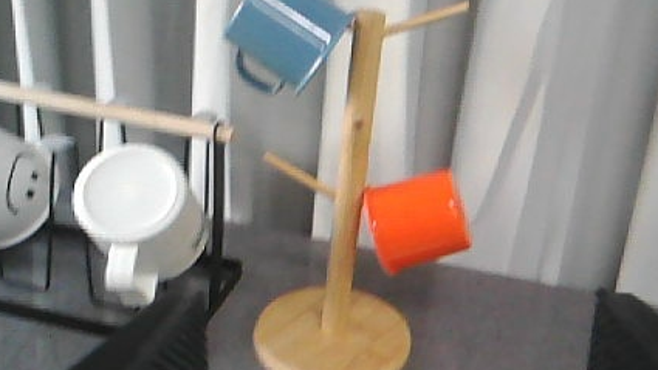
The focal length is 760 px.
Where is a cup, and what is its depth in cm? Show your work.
Position in the image: (135, 205)
Opposite edges: (111, 149), (167, 277)
Apparent size = sqrt((167 - 111)**2 + (277 - 149)**2) = 140 px
Physical size ~ 10.6 cm
Distance from the camera = focal length * physical size / apparent size = 760 * 10.6 / 140 = 57.5 cm
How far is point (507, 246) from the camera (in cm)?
76.8
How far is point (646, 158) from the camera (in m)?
0.714
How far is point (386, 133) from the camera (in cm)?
73.8
